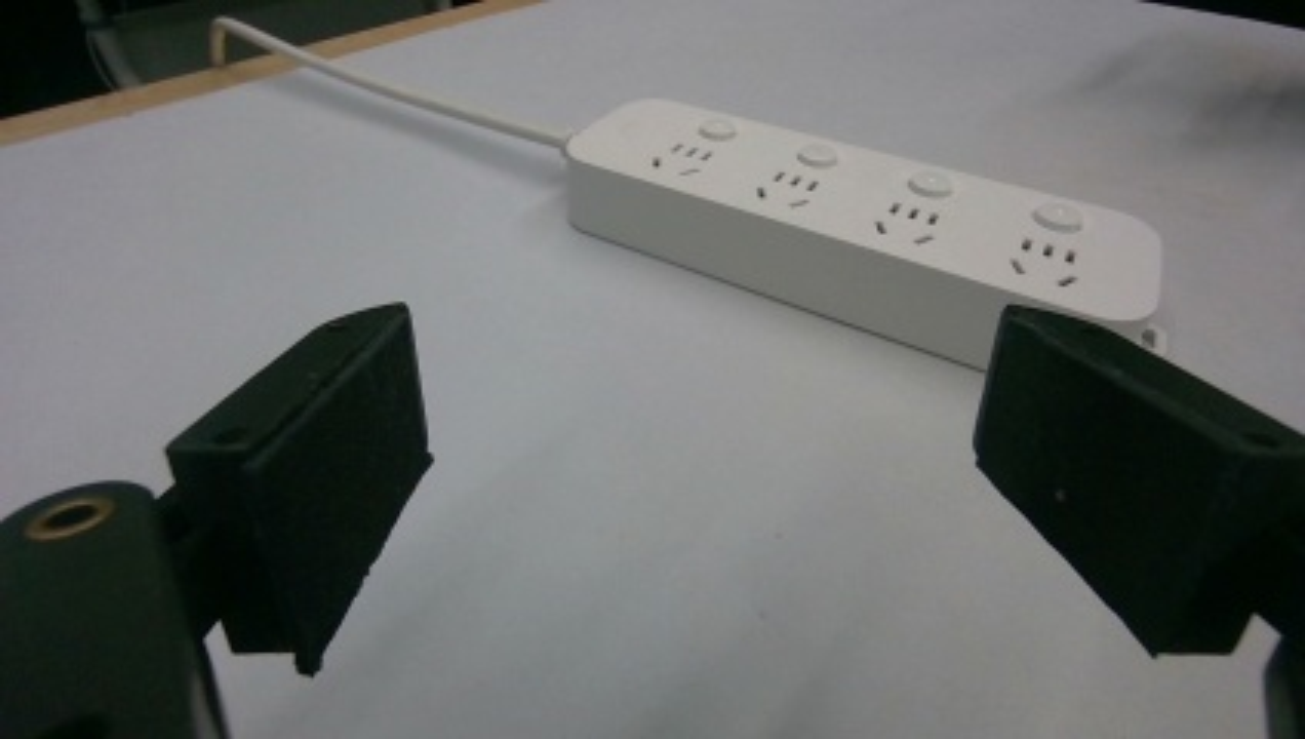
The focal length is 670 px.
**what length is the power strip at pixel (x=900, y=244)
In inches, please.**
7.6 inches

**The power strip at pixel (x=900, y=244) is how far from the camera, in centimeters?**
21.0 centimeters

